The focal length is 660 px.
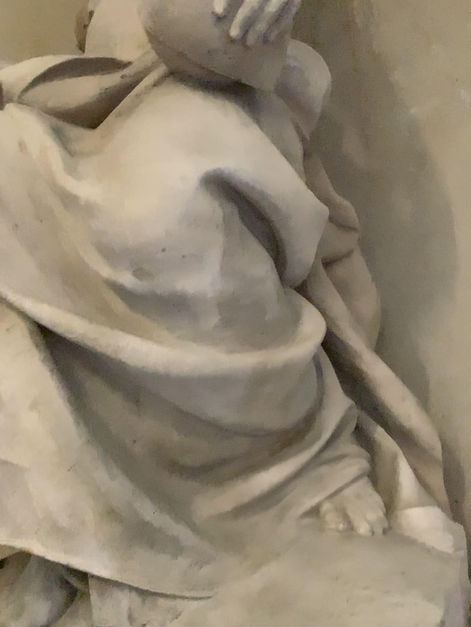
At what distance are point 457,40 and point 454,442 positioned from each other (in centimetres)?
126

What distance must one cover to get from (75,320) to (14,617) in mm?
690

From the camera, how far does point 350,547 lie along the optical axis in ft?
4.77

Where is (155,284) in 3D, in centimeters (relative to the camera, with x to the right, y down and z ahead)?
(-16, -6, 128)

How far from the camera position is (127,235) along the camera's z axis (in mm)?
1237

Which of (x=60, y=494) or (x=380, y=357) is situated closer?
(x=60, y=494)

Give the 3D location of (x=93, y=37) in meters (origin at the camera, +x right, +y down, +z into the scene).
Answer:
(-0.43, -0.84, 2.00)

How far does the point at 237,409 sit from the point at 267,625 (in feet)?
1.45

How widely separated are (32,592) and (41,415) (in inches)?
17.6

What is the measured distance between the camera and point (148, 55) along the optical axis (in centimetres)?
176

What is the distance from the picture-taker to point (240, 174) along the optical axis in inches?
52.2

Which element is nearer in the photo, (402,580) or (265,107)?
(402,580)

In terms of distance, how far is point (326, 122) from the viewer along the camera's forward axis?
2410mm

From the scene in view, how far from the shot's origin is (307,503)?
1.59 meters

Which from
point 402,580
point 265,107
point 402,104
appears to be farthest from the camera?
point 402,104

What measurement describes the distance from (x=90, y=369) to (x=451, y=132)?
138cm

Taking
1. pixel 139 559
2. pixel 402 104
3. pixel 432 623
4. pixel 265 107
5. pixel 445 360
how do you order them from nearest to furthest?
pixel 432 623 < pixel 139 559 < pixel 265 107 < pixel 445 360 < pixel 402 104

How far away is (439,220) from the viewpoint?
6.90ft

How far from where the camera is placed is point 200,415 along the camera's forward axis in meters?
1.46

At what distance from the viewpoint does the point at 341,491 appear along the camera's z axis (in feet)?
5.39

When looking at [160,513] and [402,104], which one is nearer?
[160,513]

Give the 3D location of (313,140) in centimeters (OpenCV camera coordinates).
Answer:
(28, -62, 238)

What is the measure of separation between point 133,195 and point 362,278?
1.04m
